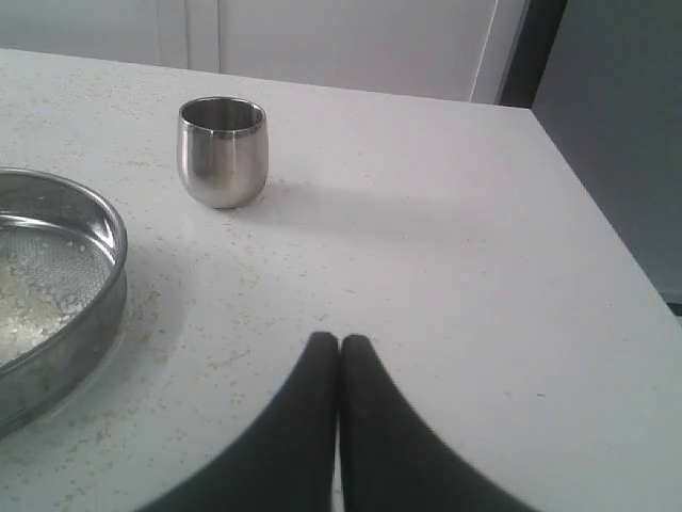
Q1. What is the distance between the camera and the point at column 561, row 438 in centimeters?
A1. 29.8 centimeters

Q2. Determine the distance from the round steel sieve located at column 48, row 300 to the small steel cup located at column 222, row 149. I need it in centimeters.
A2. 16.0 centimeters

Q3. what is distance of the small steel cup located at column 222, row 149 to the camera
I need it in centimeters.
A3. 41.0 centimeters

Q4. What's the distance from my viewpoint to the point at column 120, row 60 in centimeters?
A4. 107.1 centimeters

Q5. Depth estimate for the round steel sieve located at column 48, row 300, please. I need it in centimeters.
A5. 34.4 centimeters

Q6. Distance of the point at column 353, row 154 from camera < 78 centimeters? True or false?
A6. true

Q7. Estimate the true distance between the point at column 676, row 30 and the point at column 120, row 60. I need it in centimeters.
A7. 101.5 centimeters

